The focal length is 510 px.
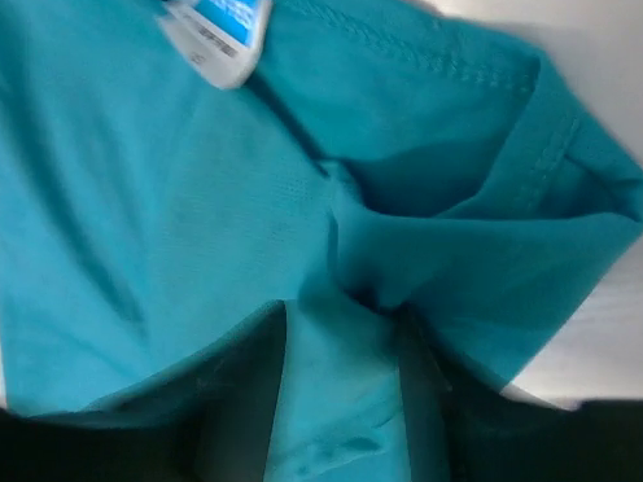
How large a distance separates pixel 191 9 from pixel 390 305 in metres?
0.099

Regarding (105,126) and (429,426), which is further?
(105,126)

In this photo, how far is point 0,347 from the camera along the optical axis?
28.9 centimetres

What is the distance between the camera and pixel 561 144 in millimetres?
116

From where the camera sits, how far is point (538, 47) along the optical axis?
0.112 metres

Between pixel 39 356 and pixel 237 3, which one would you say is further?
pixel 39 356

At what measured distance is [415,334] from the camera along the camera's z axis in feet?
0.363

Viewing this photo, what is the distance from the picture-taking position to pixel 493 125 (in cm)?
12.3

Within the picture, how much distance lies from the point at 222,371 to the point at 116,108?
0.116 meters

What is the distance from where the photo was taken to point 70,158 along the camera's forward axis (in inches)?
7.52

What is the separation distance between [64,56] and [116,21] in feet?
0.094

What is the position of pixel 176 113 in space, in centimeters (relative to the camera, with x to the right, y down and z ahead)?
(-4.4, -3.9, 16.0)

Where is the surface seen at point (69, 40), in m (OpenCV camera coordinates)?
(-0.080, -0.064, 0.168)

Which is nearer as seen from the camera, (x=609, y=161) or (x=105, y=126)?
(x=609, y=161)

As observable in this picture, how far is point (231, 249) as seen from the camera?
0.174m

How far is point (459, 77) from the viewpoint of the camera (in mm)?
121

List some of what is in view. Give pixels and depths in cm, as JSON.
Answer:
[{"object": "collar", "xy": [517, 137], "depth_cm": 11.7}]

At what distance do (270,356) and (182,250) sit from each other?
78 mm
